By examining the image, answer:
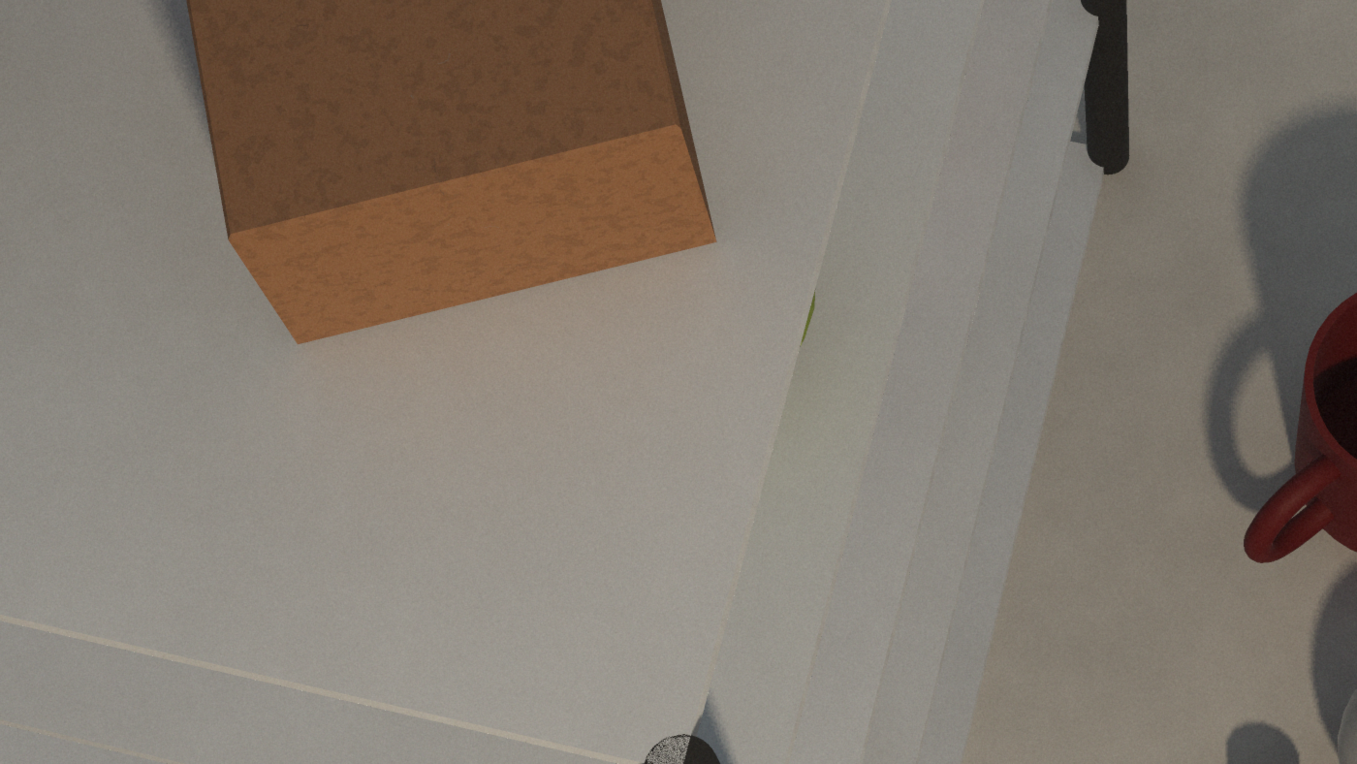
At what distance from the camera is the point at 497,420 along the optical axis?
74.0 centimetres

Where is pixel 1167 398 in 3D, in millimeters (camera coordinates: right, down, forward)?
(179, 6, 1276)

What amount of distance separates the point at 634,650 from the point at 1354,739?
51.7 cm

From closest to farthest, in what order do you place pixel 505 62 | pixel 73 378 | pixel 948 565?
pixel 505 62 < pixel 73 378 < pixel 948 565

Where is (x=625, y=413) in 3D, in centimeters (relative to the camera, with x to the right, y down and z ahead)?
(-1.1, 0.7, 73.7)

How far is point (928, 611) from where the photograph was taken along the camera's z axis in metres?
1.12

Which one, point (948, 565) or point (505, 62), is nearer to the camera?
point (505, 62)

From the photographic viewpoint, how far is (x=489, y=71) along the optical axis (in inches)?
27.51

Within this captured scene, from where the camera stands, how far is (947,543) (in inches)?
44.29

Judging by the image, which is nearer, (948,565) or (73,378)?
(73,378)

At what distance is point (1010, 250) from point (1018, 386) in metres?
0.13

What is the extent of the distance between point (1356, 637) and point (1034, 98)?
23.1cm

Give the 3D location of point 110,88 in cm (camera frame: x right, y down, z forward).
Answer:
(-12.7, -6.6, 77.9)

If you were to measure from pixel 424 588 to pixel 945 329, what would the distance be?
1.039ft

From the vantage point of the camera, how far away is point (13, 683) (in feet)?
2.86

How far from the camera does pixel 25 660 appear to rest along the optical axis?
87.4 cm

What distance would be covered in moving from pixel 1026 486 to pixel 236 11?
606 millimetres

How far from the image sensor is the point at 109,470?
74.7 centimetres

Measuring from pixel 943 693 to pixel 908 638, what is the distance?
13.1 centimetres

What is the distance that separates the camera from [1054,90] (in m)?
1.17

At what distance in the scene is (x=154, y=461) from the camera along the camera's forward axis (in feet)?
2.45

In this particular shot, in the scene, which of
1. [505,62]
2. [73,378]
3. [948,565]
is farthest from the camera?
[948,565]

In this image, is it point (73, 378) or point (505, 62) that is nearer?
point (505, 62)
